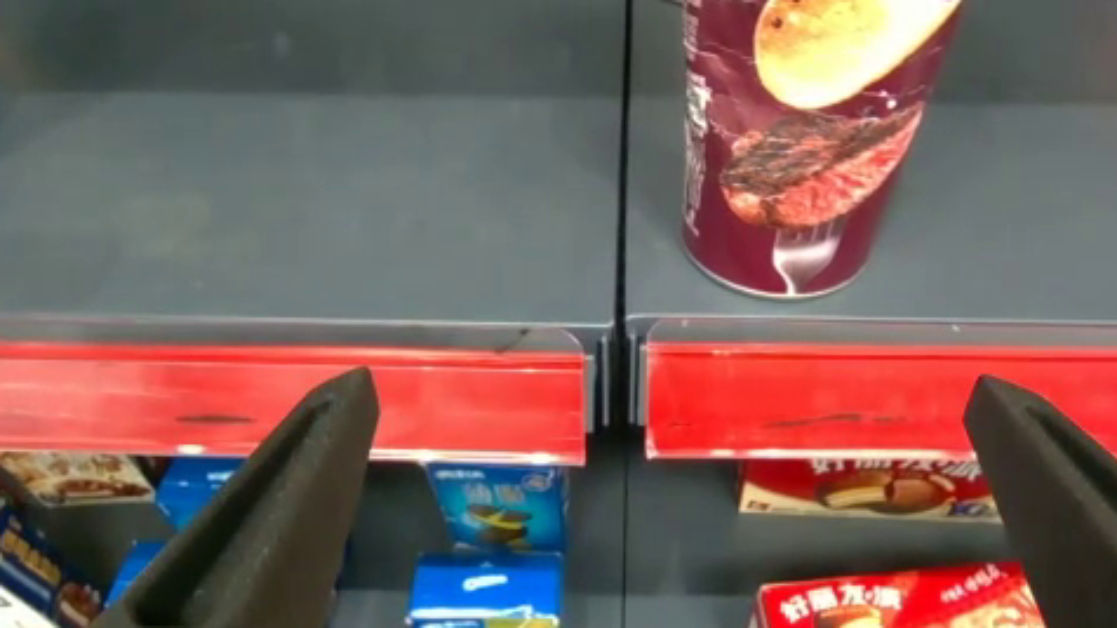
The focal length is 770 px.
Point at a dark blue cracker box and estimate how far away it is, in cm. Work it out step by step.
Location: (502, 502)
Edges: (439, 506), (564, 509)
Size in the image = √((564 - 439)² + (509 - 506)²) = 125 px
Physical size ≈ 9.7 cm
Distance = focal length · physical size / size in the image = 770 · 9.7 / 125 = 59.8 cm
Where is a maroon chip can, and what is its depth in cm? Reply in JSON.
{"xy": [810, 67], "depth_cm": 19.6}
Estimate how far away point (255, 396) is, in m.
0.258
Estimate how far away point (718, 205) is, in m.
0.240
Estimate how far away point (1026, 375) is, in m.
0.247
